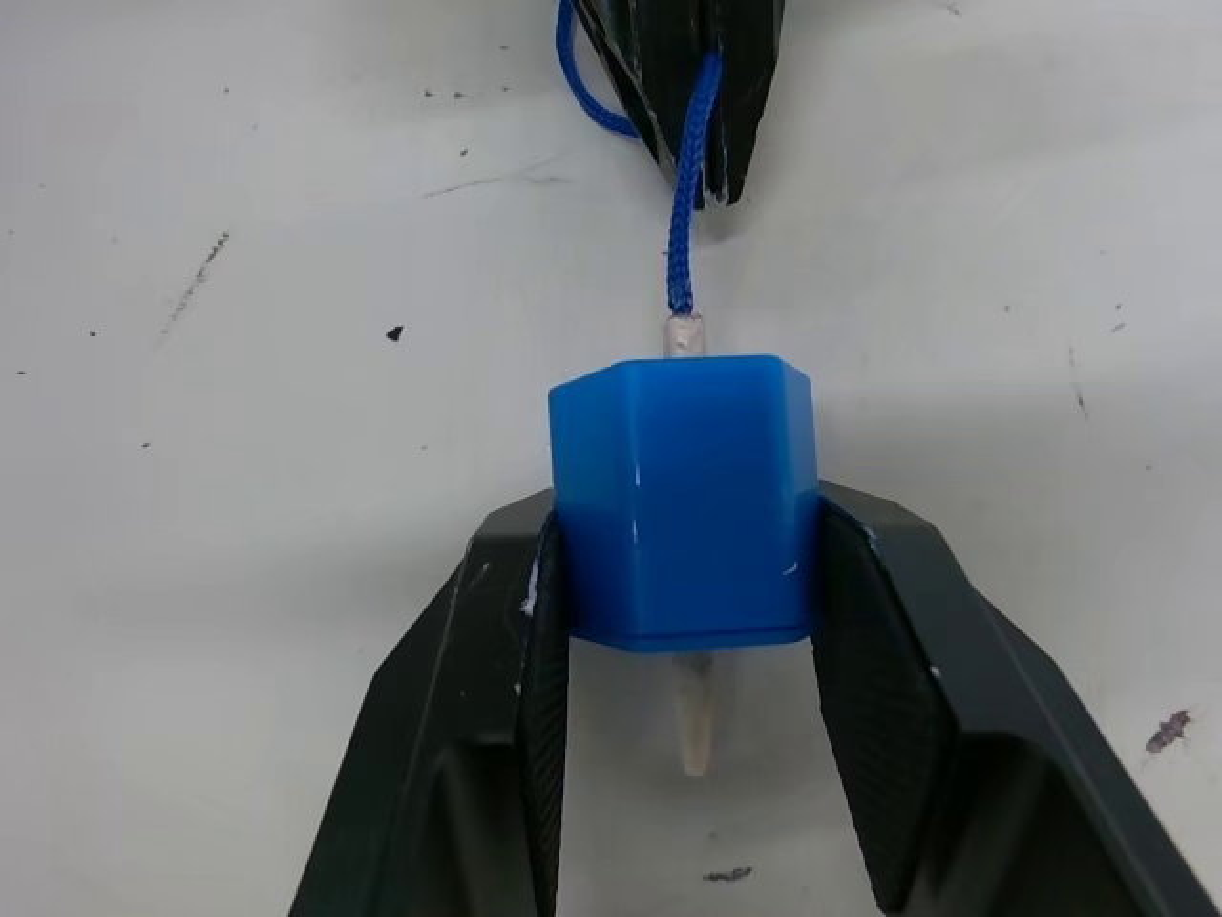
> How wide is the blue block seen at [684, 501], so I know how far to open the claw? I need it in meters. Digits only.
0.030
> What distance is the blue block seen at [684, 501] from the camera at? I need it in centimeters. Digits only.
8.0
